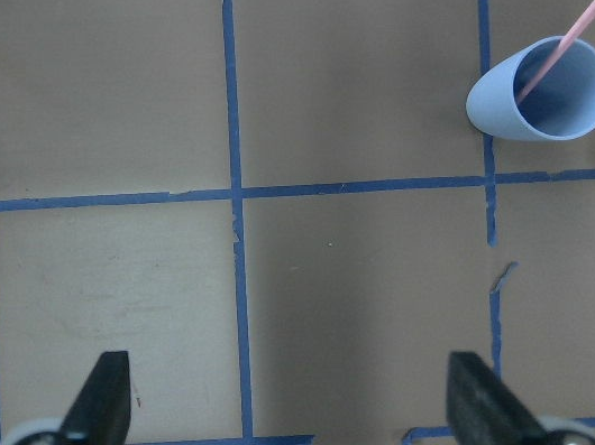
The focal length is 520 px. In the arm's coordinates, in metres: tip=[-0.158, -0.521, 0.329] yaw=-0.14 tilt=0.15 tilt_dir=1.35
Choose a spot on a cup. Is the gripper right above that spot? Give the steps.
Cup: at (561, 109)
Where the gripper would land: (257, 250)
Error right in the picture ≈ 0.257 m
Error up in the picture ≈ 0.119 m
Picture right, in the arm's axes = (cos(yaw), sin(yaw)) = (cos(-0.14), sin(-0.14)) = (0.990, -0.140)
Picture up, in the arm's axes = (-sin(yaw), cos(yaw)) = (0.140, 0.990)
Move = error right × picture right + error up × picture up = 0.257 × (0.990, -0.140) + 0.119 × (0.140, 0.990) = (0.271, 0.082) m
Target = tip + move = (-0.158, -0.521) + (0.271, 0.082) = (0.113, -0.439) m
Distance to move = √(0.271² + 0.082²) = 0.283 m
Lined up (within 0.02 m)? 0.283 ≥ 0.02, so no
